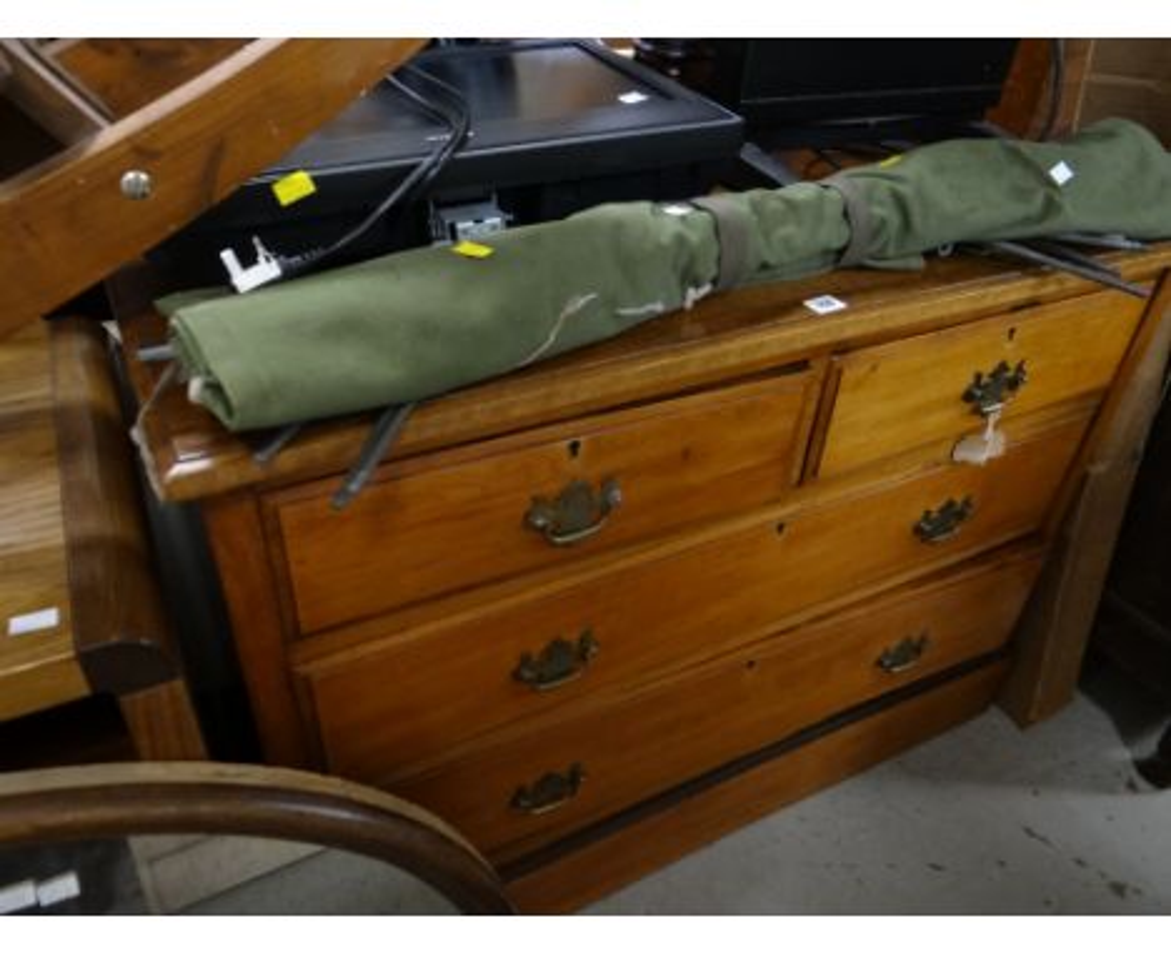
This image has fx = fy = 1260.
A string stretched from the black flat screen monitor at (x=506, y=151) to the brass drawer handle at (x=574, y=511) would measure 32.6 centimeters.
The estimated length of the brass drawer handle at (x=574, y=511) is 8.7 centimeters.
